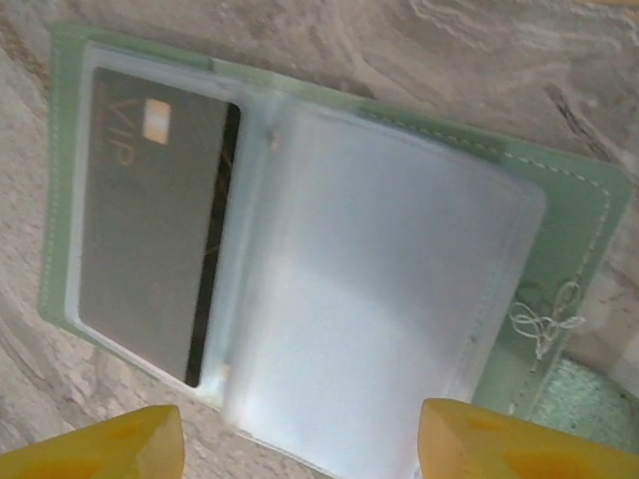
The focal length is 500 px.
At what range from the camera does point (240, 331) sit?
151 millimetres

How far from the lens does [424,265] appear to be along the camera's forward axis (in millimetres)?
123

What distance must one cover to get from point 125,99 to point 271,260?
6.8cm

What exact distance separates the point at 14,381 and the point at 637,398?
0.228 meters

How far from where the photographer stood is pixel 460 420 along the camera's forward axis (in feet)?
0.268

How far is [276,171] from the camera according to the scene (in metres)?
0.135

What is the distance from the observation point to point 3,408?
222 millimetres

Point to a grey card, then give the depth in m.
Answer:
(146,229), 0.160 m

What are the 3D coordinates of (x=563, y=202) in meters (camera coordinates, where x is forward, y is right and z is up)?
(0.107, 0.051, 0.008)

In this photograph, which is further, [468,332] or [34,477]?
[468,332]

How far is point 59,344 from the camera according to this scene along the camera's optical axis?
0.193 metres

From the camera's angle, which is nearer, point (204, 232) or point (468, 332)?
point (468, 332)

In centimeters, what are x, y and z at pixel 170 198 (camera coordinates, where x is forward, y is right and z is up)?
(15.2, -4.6, 1.2)

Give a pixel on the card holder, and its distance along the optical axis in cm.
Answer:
[320, 287], 13.6 cm

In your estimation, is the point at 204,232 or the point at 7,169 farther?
the point at 7,169

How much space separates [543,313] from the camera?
11.4cm

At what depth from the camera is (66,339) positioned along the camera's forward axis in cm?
19.1

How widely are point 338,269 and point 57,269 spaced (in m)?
0.116
